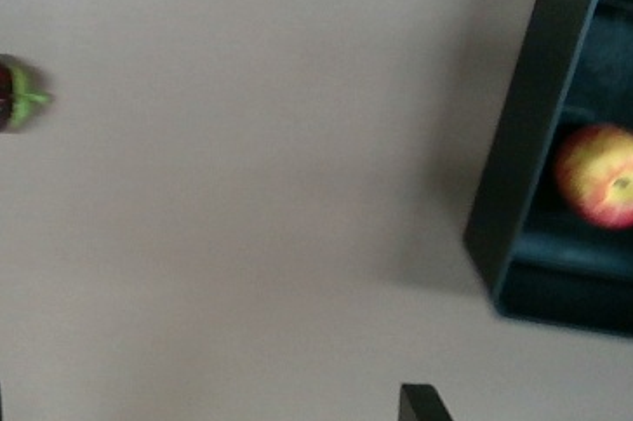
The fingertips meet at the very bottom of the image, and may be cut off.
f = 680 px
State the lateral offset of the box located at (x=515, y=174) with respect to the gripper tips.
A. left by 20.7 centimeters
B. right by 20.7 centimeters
B.

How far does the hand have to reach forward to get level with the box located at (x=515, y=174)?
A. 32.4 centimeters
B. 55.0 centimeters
A.

